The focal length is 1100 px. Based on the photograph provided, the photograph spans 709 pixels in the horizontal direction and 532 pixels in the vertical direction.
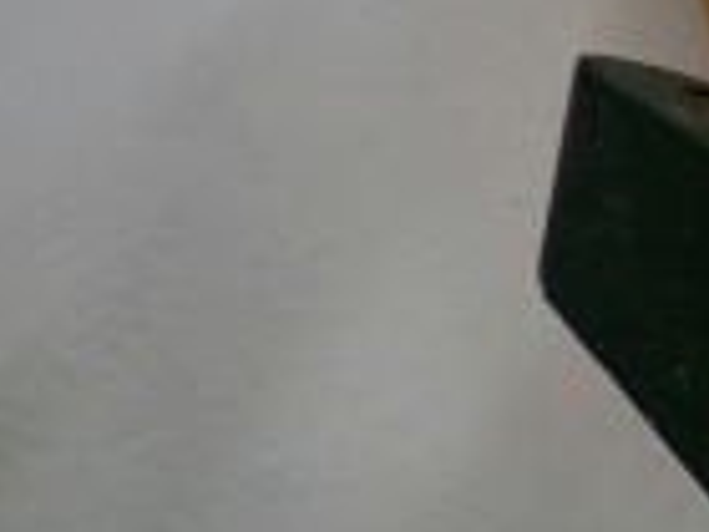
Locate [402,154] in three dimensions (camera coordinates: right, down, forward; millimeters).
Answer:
(7, -18, 180)

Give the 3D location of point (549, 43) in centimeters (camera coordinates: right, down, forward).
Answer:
(3.1, -3.7, 19.1)

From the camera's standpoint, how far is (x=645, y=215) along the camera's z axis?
102 millimetres

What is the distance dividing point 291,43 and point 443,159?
0.031 metres

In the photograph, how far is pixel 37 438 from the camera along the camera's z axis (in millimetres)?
155

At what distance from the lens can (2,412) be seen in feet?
0.510

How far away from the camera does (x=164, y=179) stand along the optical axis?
17.0 cm

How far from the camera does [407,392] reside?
16.9 centimetres

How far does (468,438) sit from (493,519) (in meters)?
0.011

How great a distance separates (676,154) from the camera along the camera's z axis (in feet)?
0.320

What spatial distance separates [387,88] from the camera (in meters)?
0.183

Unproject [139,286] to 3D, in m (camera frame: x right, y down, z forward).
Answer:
(-0.033, 0.003, 0.165)

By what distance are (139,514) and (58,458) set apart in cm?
1.4

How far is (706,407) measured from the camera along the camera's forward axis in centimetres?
9.7

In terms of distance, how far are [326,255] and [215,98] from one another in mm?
31

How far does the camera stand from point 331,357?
16.8 cm
